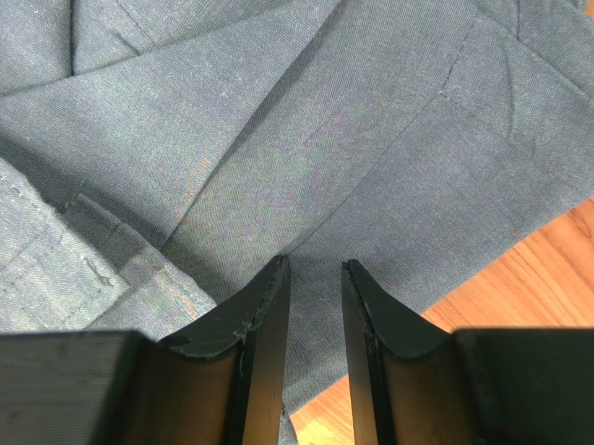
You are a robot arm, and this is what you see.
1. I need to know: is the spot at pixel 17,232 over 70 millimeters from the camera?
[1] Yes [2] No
1
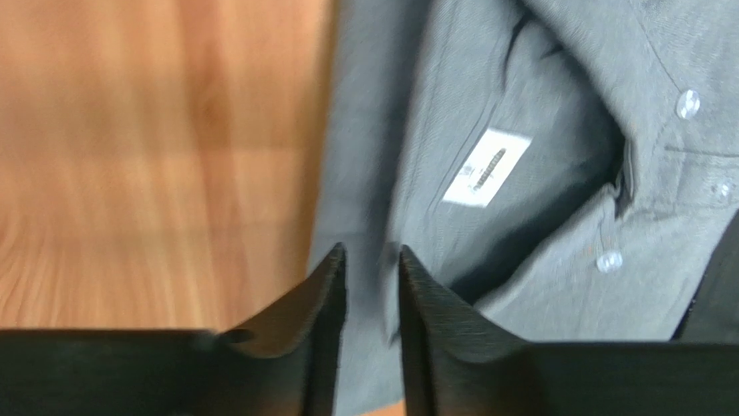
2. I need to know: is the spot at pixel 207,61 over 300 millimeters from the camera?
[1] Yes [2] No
2
